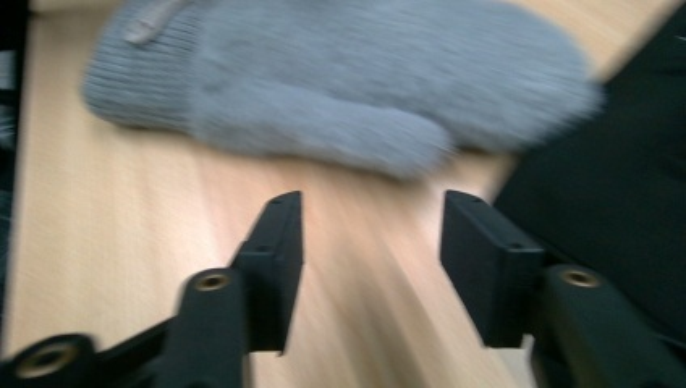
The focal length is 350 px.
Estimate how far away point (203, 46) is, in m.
0.166
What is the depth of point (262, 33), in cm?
16.4
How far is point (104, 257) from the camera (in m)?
0.144
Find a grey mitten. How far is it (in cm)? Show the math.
Position in the image: (364, 84)
Opposite edges: (84, 88), (597, 88)
Span in the image = 597 − 84 = 513 px
True span ≈ 23.4 cm
Distance from the camera = focal length × true span ÷ span in the image = 350 × 23.4 ÷ 513 = 16.0 cm
